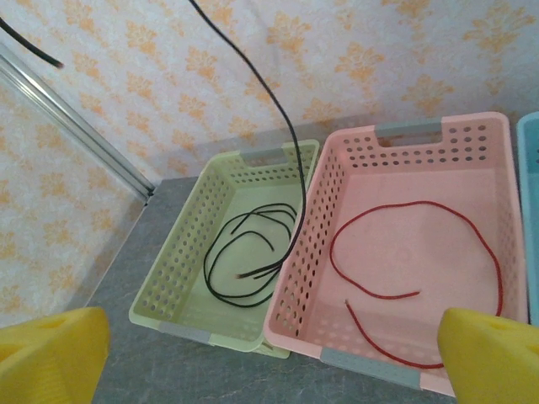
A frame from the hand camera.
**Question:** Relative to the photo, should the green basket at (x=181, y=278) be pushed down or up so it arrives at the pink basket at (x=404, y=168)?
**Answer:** up

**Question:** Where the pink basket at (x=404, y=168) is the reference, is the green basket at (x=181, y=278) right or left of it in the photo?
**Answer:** left

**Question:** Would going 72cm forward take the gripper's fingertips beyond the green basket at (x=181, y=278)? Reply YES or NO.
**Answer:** YES

